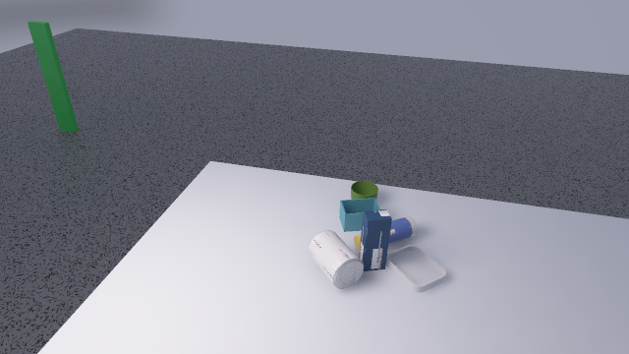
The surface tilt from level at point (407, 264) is 0°.
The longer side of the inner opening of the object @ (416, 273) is 10.5 cm.
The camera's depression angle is 31°.
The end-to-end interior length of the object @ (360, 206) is 8.2 cm.
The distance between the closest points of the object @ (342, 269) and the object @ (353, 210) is 7.7 cm.
